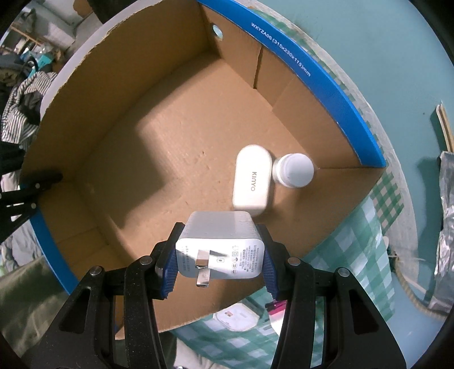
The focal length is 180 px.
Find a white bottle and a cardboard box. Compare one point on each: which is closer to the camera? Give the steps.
White bottle: at (294, 171), depth ~ 13.7 cm
Cardboard box: at (145, 130), depth ~ 19.9 cm
Comparison: 13.7 < 19.9
Answer: white bottle
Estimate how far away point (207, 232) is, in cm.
9.6
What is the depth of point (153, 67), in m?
0.163
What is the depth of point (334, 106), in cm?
9.2
